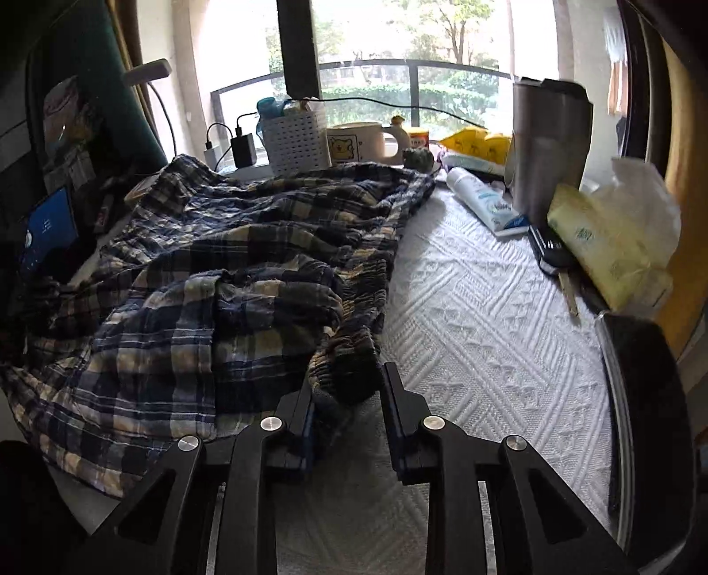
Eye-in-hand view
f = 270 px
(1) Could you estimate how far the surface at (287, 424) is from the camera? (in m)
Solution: Depth: 0.076m.
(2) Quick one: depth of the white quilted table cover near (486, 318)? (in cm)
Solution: I'd say 15.8cm.
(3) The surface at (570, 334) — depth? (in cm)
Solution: Looks like 13.7cm.
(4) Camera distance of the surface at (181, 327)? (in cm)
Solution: It's about 13.3cm away.
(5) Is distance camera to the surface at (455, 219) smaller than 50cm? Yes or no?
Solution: Yes.
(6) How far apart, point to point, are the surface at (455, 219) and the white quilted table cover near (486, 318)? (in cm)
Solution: 14.0cm
